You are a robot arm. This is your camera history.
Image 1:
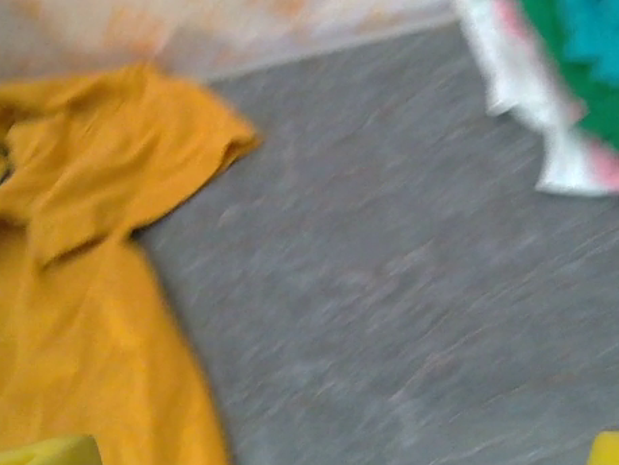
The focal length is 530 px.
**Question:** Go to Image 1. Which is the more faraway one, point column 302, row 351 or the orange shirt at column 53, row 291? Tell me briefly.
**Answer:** The orange shirt at column 53, row 291, by depth.

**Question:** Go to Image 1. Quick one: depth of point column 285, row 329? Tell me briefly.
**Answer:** 31.3 cm.

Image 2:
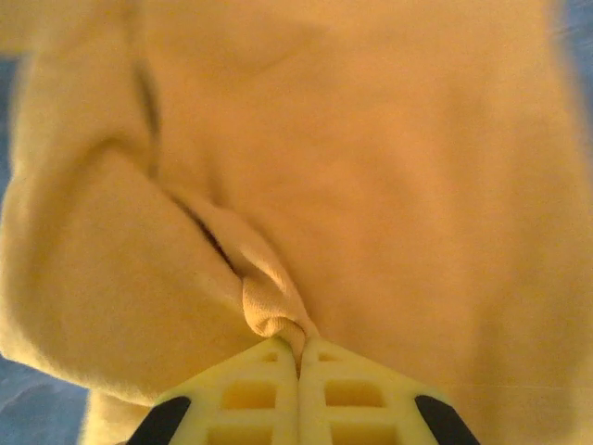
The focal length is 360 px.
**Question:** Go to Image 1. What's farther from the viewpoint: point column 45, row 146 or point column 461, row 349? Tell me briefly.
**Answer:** Point column 45, row 146, I'd say.

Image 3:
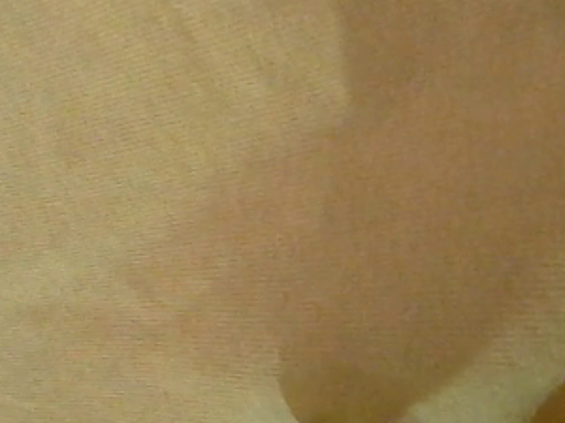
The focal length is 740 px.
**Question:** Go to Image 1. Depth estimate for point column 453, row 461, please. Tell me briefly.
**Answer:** Maybe 24.4 cm.

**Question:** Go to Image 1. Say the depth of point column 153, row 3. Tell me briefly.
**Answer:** Looks like 46.3 cm.

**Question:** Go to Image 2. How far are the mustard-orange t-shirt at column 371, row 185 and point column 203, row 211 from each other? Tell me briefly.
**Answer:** Close to 6.4 cm.

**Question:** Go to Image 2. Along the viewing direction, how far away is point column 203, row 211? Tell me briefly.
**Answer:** The camera is 12.5 cm from point column 203, row 211.

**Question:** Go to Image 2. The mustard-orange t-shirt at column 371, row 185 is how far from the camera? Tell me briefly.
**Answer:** Estimated at 14.1 cm.

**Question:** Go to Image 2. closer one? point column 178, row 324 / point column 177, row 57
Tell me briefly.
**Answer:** I'd say point column 178, row 324.

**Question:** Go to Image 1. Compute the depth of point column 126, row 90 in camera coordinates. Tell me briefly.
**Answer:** I'd estimate 47.3 cm.

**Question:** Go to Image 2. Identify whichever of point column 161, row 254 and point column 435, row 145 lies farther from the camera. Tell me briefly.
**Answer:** Point column 435, row 145 is further.

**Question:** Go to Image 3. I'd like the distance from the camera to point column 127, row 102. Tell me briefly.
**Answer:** 11.1 cm.

